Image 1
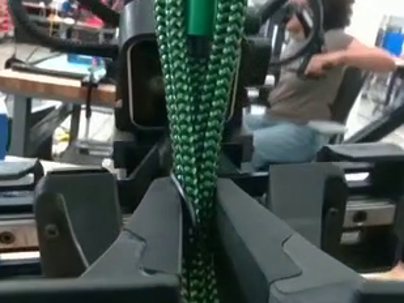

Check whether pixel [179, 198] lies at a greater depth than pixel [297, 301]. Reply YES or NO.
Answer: YES
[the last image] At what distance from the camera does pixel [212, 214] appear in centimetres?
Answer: 9.4
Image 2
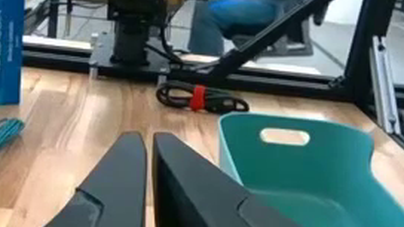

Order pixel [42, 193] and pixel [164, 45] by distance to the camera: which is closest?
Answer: pixel [42, 193]
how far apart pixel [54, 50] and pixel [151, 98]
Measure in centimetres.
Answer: 20.1
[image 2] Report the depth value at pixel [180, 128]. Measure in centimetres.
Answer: 59.7
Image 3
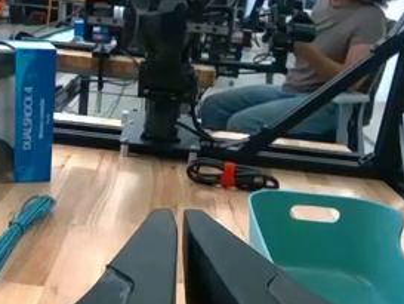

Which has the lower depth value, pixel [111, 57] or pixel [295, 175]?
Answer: pixel [295, 175]
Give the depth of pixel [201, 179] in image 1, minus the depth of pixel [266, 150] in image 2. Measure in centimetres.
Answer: -37.8
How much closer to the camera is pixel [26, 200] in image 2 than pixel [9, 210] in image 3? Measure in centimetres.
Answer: 10.0
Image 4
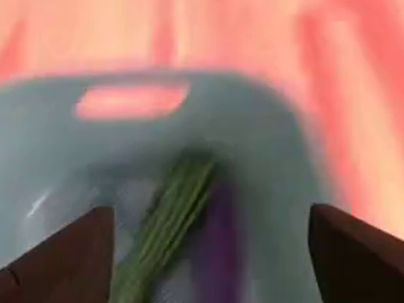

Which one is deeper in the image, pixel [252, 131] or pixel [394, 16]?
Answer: pixel [394, 16]
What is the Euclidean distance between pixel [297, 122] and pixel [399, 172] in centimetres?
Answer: 12.0
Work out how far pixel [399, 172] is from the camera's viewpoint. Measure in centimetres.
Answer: 28.5
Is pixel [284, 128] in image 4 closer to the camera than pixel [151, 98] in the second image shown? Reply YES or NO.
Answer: YES
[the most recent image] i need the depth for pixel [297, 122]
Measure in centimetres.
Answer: 19.5
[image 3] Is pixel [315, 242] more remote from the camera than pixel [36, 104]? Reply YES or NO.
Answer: NO
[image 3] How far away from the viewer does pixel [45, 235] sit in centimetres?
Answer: 46.6
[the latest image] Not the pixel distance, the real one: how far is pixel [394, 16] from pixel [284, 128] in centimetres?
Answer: 20.6
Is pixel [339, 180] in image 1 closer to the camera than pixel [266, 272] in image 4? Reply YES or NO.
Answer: YES
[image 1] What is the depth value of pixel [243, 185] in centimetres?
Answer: 16.4
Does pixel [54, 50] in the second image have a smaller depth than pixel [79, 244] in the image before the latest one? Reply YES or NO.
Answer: NO
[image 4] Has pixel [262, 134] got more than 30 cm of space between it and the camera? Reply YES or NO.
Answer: NO
